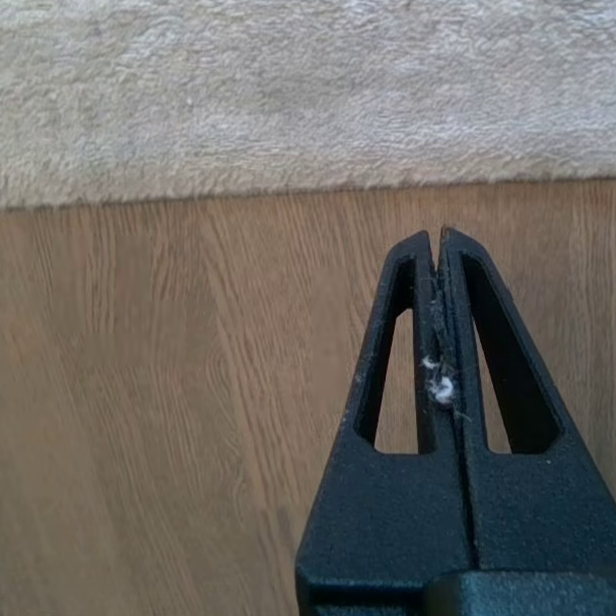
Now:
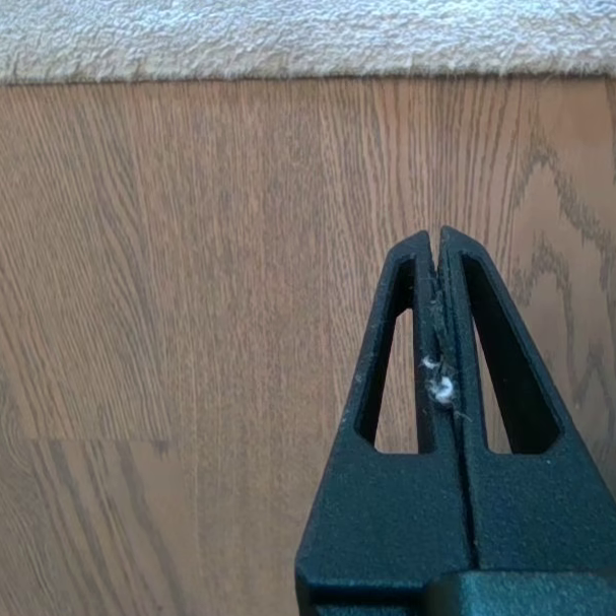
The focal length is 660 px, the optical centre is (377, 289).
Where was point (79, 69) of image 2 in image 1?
[350, 179]
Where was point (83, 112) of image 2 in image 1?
[345, 215]
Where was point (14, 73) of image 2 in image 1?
[286, 184]
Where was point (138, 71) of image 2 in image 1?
[405, 179]
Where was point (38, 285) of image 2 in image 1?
[283, 371]
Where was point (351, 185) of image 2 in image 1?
[595, 273]
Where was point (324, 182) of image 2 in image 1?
[569, 271]
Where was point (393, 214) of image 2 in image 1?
out of view
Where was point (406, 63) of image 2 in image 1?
out of view
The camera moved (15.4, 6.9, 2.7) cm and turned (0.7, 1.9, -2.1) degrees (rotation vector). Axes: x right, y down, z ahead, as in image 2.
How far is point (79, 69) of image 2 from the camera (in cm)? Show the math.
Same point in image 1: (350, 179)
Lens distortion: small
With the camera's turn undone = (350, 179) rotated by (-0.7, -1.9, 2.1) degrees = (332, 186)
Parallax in x = 332 - 79 = 253 px
Pixels from centre = 332 - 377 = -45 px
Depth = (focal length * move right - pixels from centre * move ahead) / parallax = (660 * 15.4 - (-45) * 2.7) / 253 = (10164 - (-121.5)) / 253 = 10285.5 / 253 = 40.7 cm
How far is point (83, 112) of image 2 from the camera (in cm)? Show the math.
Same point in image 1: (345, 215)
Lens distortion: small
With the camera's turn undone = (345, 215) rotated by (-0.7, -1.9, 2.1) degrees = (326, 221)
Parallax in x = 326 - 83 = 243 px
Pixels from centre = 326 - 377 = -51 px
Depth = (focal length * move right - pixels from centre * move ahead) / parallax = (660 * 15.4 - (-51) * 2.7) / 243 = (10164 - (-137.7)) / 243 = 10301.7 / 243 = 42.4 cm
